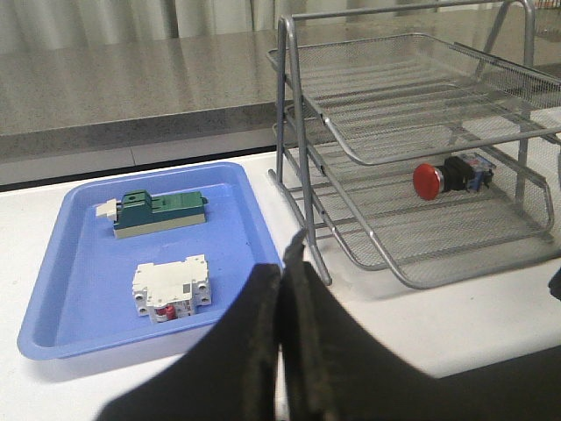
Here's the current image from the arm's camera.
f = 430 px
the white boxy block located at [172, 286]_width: 7.6 centimeters
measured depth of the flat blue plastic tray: 53.3 centimeters
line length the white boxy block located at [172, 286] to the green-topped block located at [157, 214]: 15.7 centimeters
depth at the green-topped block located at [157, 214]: 57.2 centimeters
